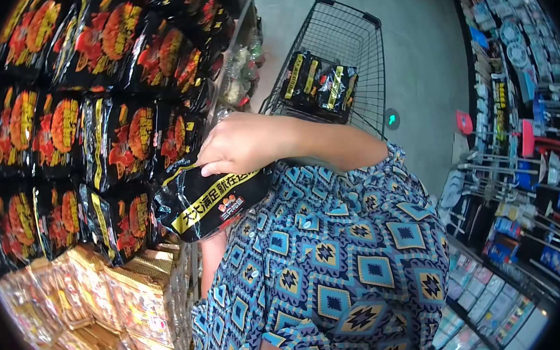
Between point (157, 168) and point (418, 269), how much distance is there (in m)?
0.542

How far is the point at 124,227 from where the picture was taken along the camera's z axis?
1.156 feet

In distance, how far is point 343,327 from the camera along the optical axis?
5.17 inches

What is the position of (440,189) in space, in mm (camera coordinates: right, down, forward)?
(1638, 172, 1570)

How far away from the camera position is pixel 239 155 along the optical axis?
0.241m

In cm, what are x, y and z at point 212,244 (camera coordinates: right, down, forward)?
(-16.2, 16.9, 44.7)

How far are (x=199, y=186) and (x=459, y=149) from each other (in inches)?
94.07

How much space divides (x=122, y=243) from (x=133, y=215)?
78mm

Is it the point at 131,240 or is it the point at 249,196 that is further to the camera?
the point at 131,240

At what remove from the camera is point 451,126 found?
146.2cm

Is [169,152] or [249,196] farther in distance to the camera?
[169,152]

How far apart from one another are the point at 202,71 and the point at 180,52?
12.3 cm

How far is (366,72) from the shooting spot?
31.74 inches

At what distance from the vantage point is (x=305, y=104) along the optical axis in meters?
0.687

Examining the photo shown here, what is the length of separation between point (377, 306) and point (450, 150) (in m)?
2.106

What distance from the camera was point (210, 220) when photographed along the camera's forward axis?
290 mm

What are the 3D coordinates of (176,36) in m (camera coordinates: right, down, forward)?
(-0.245, -0.322, 0.344)

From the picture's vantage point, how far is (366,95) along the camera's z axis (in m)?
0.785

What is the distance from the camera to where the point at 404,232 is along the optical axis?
0.582ft

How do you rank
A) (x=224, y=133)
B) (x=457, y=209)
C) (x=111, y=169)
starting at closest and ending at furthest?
(x=224, y=133), (x=111, y=169), (x=457, y=209)

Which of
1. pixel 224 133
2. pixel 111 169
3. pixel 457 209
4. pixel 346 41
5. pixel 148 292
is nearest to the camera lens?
pixel 224 133

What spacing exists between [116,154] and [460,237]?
8.542 feet

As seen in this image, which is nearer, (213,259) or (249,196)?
(249,196)
